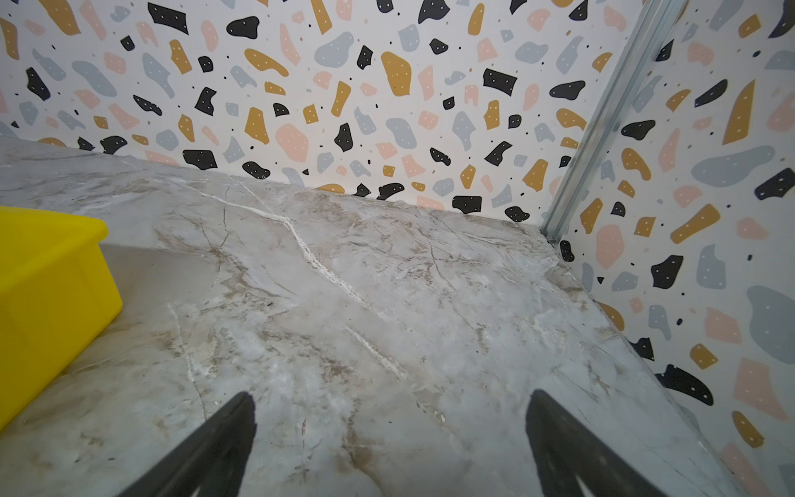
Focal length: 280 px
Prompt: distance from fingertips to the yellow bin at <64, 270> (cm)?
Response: 22.8

